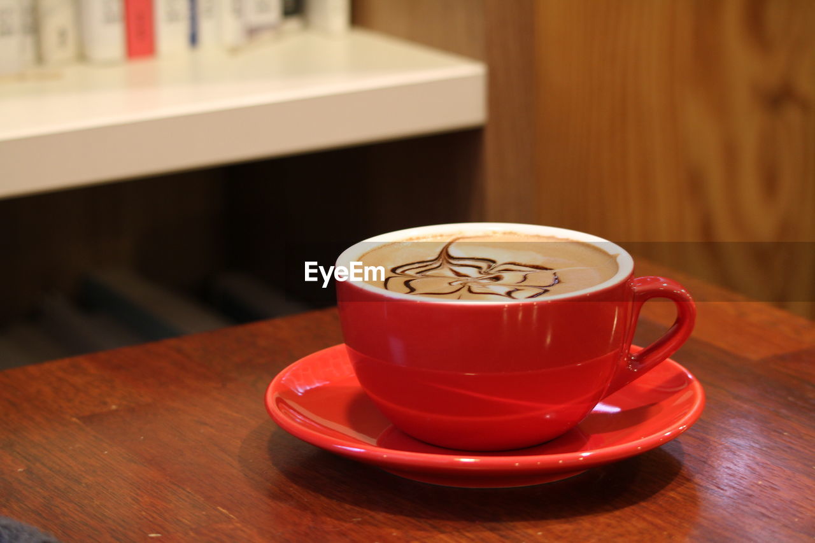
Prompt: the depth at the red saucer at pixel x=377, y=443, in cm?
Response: 54.2 cm

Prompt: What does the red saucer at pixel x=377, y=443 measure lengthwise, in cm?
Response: 15.4 cm

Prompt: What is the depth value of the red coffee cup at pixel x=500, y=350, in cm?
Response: 50.4 cm

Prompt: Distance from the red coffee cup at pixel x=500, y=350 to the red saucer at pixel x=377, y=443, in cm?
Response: 6.7 cm

